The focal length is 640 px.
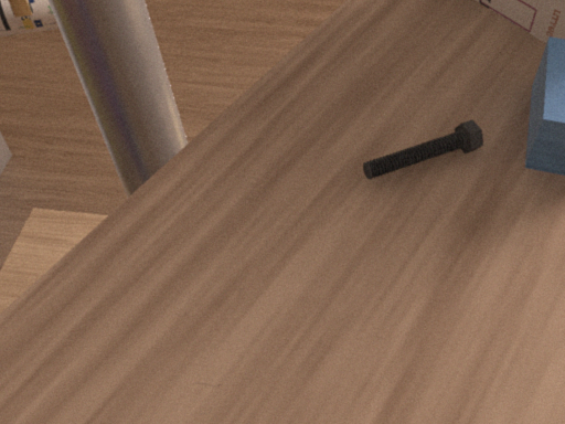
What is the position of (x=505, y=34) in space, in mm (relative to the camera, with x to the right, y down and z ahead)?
(120, -95, 338)

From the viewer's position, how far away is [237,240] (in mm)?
255

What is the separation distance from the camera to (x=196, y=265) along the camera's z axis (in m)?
0.248

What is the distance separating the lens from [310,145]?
28.9cm

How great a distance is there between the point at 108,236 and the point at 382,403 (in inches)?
4.96

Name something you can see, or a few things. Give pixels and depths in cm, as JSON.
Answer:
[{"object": "bolt", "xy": [428, 150], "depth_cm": 27.2}]

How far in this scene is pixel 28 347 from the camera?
228 millimetres

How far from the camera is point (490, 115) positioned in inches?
11.72

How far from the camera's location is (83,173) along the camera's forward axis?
218.4 centimetres

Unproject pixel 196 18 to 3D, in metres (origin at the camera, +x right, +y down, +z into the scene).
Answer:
(-0.361, -0.824, 2.752)

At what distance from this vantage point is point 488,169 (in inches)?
10.85

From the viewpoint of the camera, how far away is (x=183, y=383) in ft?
0.712
